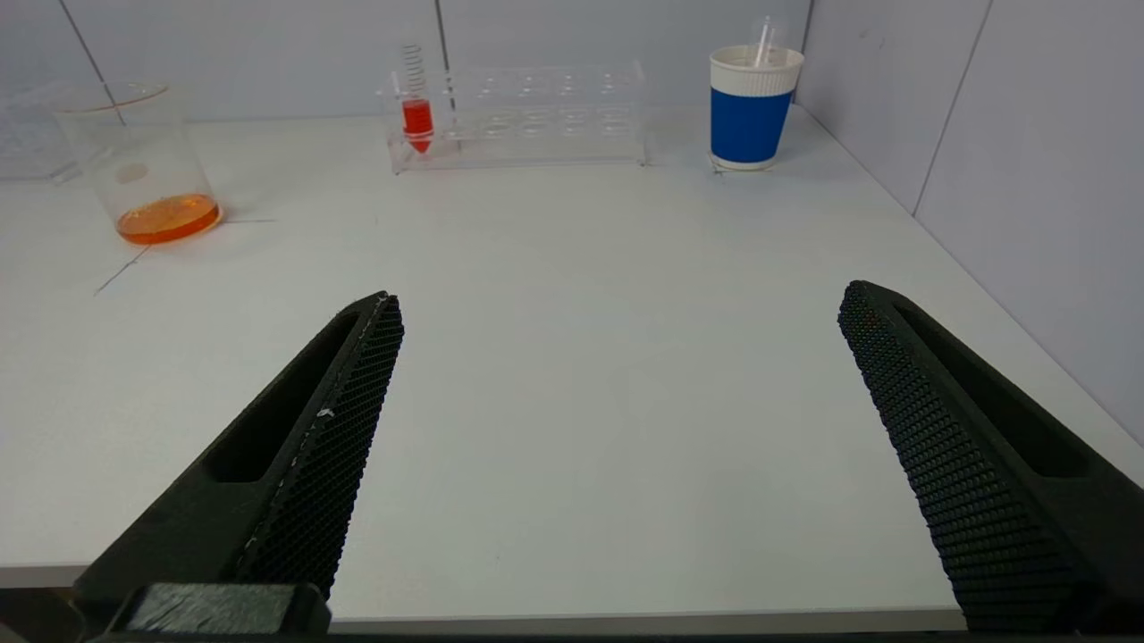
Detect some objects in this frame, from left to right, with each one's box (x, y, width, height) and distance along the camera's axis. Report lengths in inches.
- clear plastic cup: [53, 82, 170, 163]; 16.0 in
- clear tube rack: [379, 61, 267, 113]; 24.7 in
- tube with red liquid: [402, 45, 31, 109]; 20.8 in
- blue and white cup: [711, 46, 92, 125]; 18.8 in

